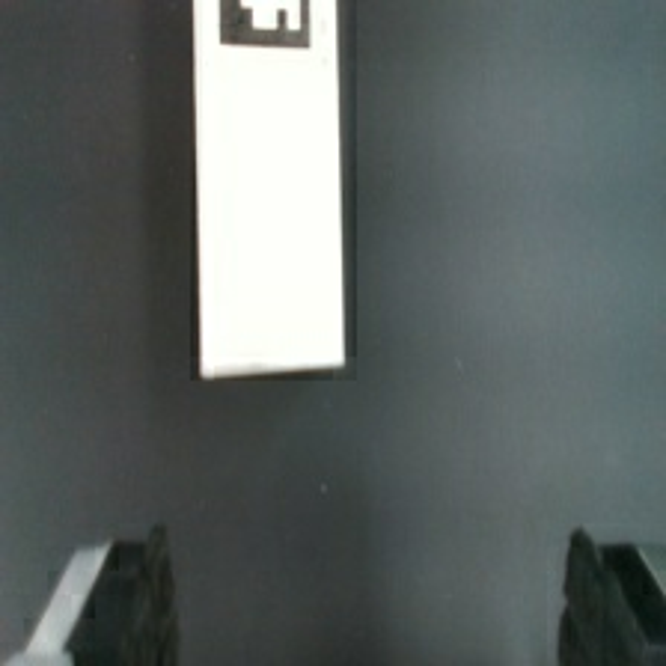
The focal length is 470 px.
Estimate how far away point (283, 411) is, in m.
0.130
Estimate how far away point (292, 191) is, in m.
0.101
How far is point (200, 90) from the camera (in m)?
0.099
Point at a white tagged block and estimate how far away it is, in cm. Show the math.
Pixel: (275, 194)
Edges: (198, 190), (341, 188)
Span in pixels = sqrt((341 - 198)**2 + (190 - 188)**2) = 143 px
Physical span ~ 3.0 cm
Distance from the camera = focal length * physical span / span in pixels = 470 * 3.0 / 143 = 9.9 cm
